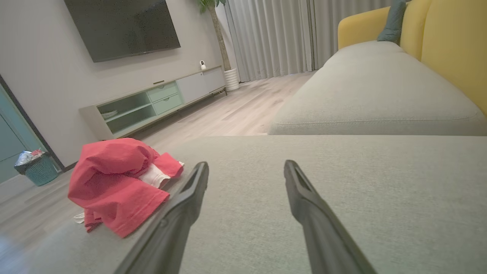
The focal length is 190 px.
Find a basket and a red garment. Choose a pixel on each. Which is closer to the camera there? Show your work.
Basket: at (41, 172), depth ~ 168.1 cm
Red garment: at (119, 200), depth ~ 27.4 cm
Compare the depths: 27.4 < 168.1
Answer: red garment
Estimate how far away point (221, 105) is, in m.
2.650
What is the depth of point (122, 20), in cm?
205.1
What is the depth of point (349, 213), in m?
0.202
